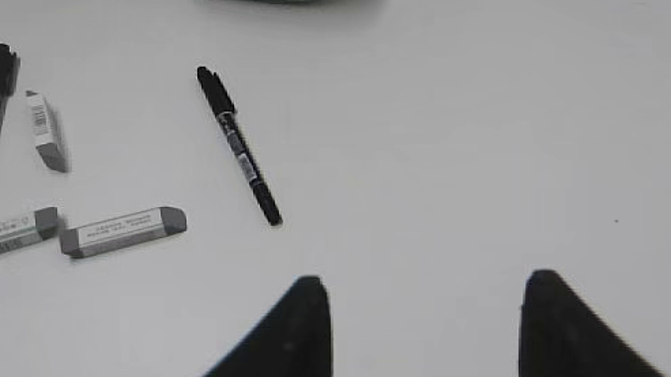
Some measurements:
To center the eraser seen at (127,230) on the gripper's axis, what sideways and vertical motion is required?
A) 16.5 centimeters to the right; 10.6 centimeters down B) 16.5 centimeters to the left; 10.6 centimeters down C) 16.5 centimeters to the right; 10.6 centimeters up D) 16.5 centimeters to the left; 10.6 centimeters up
B
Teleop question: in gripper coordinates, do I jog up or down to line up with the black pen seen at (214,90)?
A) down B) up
A
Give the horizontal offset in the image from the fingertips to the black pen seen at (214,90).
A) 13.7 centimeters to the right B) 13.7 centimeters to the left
B
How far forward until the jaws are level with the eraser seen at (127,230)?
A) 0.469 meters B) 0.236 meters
B
